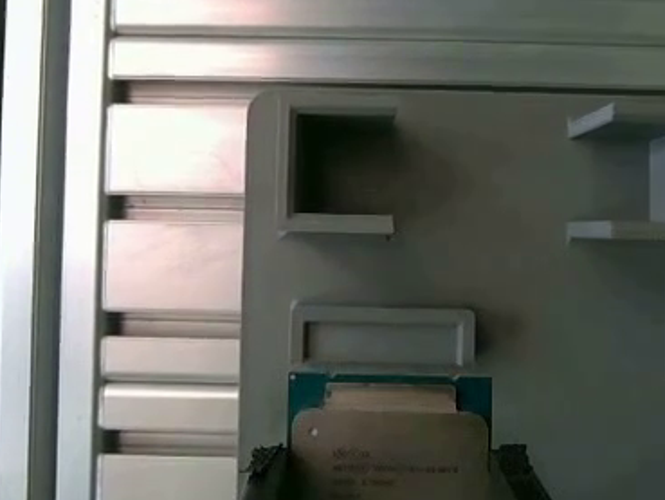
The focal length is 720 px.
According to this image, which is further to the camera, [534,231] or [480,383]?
[534,231]

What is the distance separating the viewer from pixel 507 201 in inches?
9.31

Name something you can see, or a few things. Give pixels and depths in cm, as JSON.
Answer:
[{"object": "grey plastic holder", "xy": [546, 313], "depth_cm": 23.8}, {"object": "cpu", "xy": [388, 475], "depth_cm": 15.6}]

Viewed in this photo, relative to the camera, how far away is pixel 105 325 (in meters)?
0.250

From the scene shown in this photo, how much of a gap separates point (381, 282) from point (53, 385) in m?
0.119

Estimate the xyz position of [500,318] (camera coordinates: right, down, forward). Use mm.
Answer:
(55, 22, 238)

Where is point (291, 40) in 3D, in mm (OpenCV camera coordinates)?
(-14, -72, 242)

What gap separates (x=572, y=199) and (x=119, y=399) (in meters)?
0.167

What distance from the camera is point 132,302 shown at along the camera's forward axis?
9.74 inches

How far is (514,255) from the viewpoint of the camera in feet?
0.778

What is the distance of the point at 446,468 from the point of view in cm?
15.6

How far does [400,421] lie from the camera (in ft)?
0.511

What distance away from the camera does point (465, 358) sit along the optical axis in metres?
0.226

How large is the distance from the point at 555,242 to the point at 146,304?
0.457 feet

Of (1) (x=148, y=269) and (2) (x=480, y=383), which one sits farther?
(1) (x=148, y=269)

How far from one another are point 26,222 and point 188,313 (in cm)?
6.4

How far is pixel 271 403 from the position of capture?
0.240 m

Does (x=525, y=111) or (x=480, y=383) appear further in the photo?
(x=525, y=111)
